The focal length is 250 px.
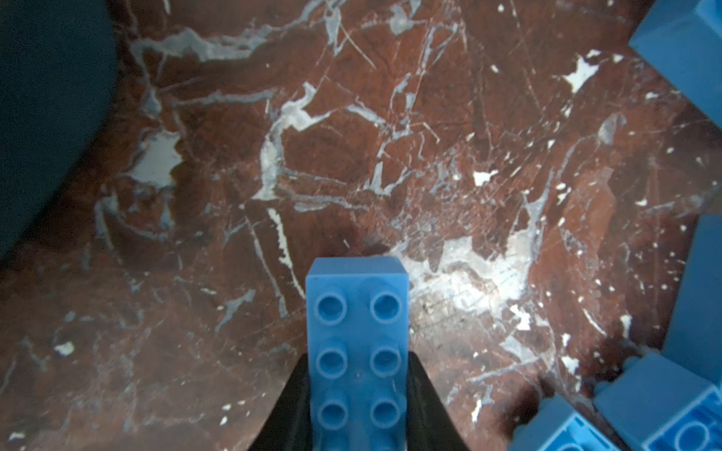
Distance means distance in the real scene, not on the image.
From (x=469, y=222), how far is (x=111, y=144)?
0.435ft

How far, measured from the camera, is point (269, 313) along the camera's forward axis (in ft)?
0.327

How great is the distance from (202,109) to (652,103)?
0.167 meters

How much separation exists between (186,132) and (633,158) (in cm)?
16.9

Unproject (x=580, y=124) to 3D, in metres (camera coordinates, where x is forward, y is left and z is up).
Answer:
(0.096, -0.084, 0.036)

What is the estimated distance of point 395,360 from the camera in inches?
3.05

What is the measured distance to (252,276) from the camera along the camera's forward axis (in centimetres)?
9.7

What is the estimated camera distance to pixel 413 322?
4.07 inches

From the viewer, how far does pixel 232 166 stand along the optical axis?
0.300ft

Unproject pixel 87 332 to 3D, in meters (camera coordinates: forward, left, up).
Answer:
(0.097, 0.105, -0.039)

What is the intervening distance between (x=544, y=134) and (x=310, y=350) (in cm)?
11.0

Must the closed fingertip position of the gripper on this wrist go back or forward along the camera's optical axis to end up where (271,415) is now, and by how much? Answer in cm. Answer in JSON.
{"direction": "back", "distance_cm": 2.9}

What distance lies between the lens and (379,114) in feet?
0.300

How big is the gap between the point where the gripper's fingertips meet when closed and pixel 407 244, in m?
0.048

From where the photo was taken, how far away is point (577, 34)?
3.60 inches

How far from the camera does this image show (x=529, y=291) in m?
0.104

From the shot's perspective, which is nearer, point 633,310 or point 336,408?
point 336,408

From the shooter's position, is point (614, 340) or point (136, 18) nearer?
point (136, 18)

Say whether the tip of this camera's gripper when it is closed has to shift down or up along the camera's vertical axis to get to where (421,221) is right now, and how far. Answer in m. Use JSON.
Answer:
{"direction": "up", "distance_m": 0.052}

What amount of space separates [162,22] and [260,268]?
0.084 metres

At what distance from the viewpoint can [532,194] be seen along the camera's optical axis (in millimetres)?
99

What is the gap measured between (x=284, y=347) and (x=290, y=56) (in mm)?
102

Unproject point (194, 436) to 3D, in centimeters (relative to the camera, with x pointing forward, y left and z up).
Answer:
(10.5, 6.9, -8.3)

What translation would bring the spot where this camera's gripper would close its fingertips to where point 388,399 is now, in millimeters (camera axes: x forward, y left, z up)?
(-19, -9, 2)
